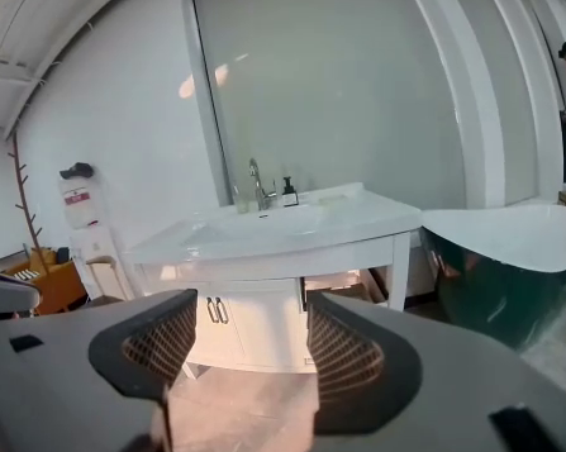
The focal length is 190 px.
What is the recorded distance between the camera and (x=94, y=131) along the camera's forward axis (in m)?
0.952

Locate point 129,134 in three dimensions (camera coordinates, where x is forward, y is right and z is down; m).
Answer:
(0.942, -1.023, -0.596)

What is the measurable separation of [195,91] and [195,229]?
0.779m

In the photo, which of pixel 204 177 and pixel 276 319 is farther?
pixel 204 177

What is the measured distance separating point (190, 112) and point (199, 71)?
0.319 meters

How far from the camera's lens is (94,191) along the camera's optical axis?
1087 mm

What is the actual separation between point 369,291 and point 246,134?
1.036 metres

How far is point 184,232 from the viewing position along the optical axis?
2.654 feet

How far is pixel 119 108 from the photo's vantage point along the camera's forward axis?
886mm

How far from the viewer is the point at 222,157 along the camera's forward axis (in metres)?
1.094

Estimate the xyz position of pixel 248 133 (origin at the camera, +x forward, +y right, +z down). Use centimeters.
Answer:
(103.9, -19.5, -55.0)

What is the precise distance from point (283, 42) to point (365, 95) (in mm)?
593

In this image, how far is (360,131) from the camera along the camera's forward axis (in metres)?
0.983

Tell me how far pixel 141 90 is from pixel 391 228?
153.2cm

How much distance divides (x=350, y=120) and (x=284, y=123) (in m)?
0.378

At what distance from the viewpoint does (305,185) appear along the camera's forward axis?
3.618 ft

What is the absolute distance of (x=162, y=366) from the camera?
3.07 inches

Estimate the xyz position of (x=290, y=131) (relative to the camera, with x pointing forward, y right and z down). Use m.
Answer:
(1.017, 0.055, -0.542)

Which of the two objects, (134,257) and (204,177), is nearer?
(134,257)

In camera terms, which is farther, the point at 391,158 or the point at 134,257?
the point at 391,158

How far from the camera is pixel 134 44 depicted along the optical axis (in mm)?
727
